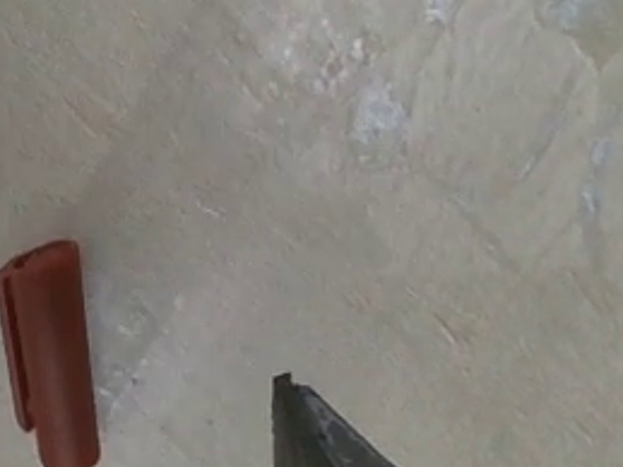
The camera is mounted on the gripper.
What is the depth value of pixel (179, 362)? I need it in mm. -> Depth: 187 mm.
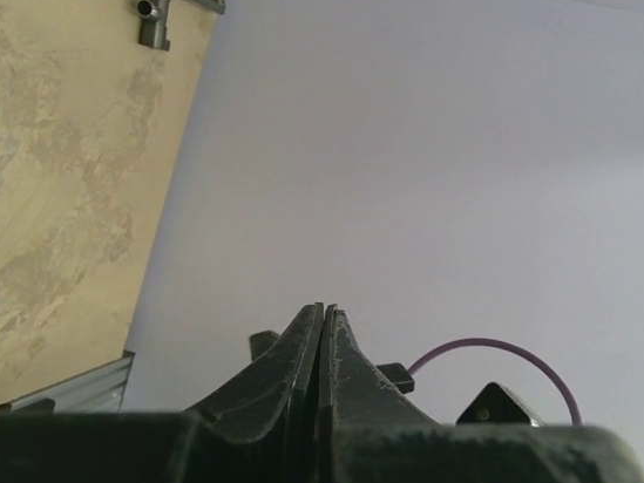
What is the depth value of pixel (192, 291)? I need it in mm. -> Depth: 844 mm.
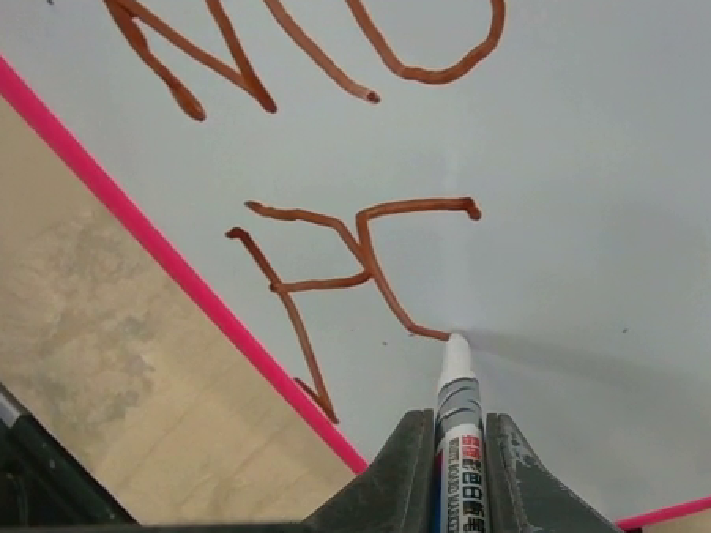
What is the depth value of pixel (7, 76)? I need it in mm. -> Depth: 156 mm.
